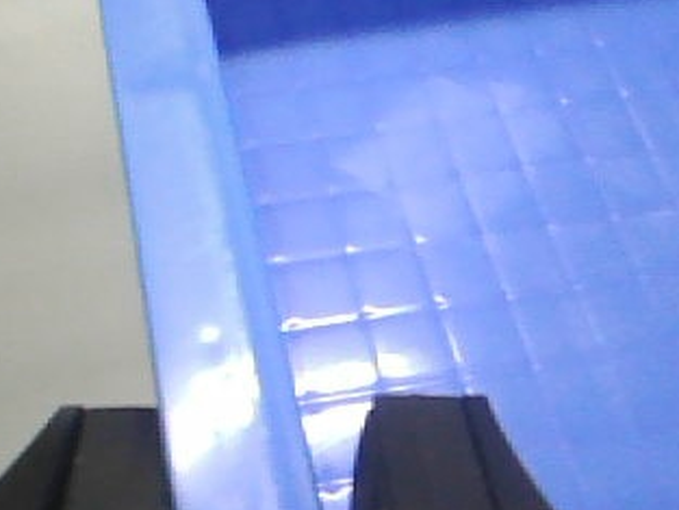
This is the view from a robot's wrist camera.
I'd like the distance from the camera to the blue bin located at (628,296). approximately 12.3 inches
Give me the depth of the surface at (363,296). approximately 12.4 inches
Between the surface at (634,445) and the surface at (211,365), which is at greater depth? the surface at (634,445)
Roughly how far is the surface at (591,142) from the blue bin located at (628,296) in the actual scene? approximately 1.9 inches
